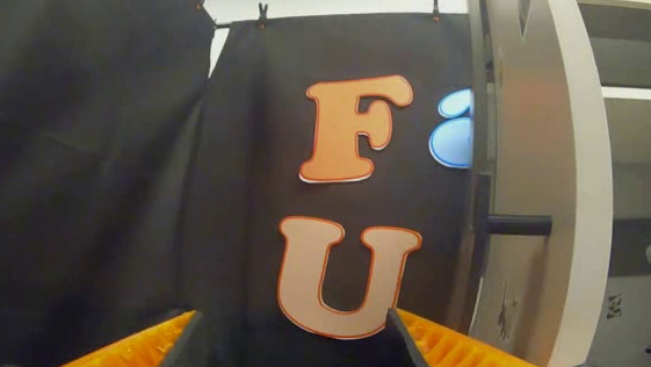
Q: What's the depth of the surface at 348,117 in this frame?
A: about 88.2 cm
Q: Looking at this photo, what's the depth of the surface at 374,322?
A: about 76.5 cm
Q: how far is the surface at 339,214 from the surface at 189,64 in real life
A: about 58.1 cm
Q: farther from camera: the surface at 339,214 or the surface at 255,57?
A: the surface at 255,57
